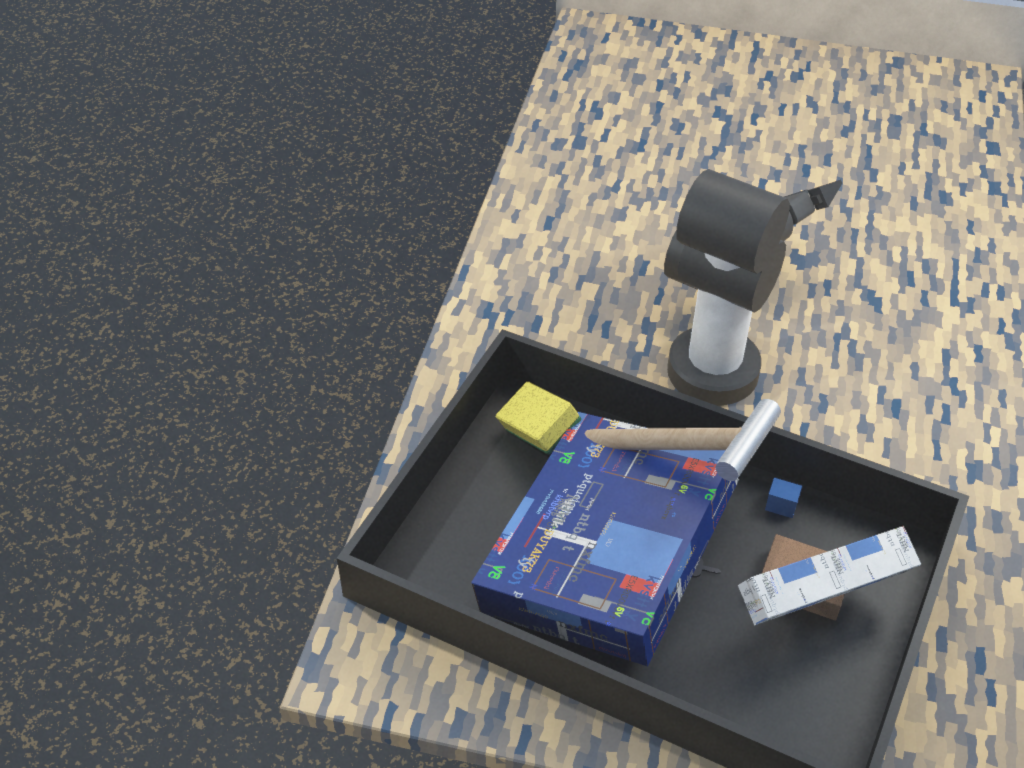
depth reading for the spot at pixel (331, 535) (m): 2.58
depth reading for the sponge located at (538, 417) (m): 1.56
camera depth of the spot at pixel (187, 119) (m): 3.53
the box located at (605, 543) observed depth (m): 1.42
estimated depth of the block located at (783, 497) (m): 1.52
